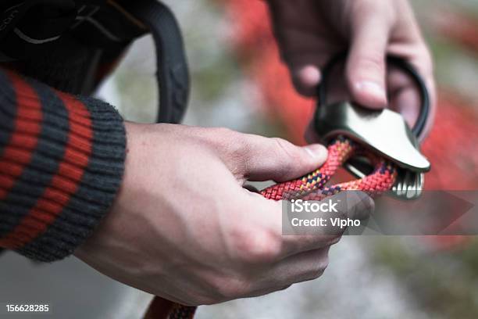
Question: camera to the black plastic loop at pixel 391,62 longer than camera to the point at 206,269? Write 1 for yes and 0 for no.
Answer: 1

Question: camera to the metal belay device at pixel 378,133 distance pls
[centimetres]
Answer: 34.6 centimetres

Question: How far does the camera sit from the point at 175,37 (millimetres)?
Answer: 362 millimetres

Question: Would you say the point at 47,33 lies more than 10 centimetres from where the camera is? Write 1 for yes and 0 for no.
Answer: 1

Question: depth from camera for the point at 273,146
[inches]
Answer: 12.0 inches

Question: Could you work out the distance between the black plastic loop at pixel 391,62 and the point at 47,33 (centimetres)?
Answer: 17.5 centimetres

